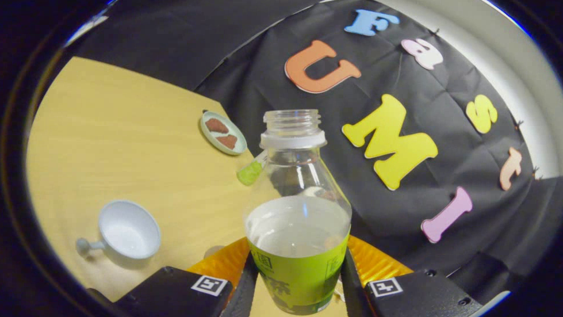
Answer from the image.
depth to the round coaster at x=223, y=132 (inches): 24.9
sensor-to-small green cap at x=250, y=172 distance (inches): 21.6
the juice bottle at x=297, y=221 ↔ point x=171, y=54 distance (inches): 41.5
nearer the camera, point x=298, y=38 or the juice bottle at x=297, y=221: juice bottle at x=297, y=221
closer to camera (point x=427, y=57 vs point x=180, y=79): point x=427, y=57
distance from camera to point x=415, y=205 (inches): 22.5
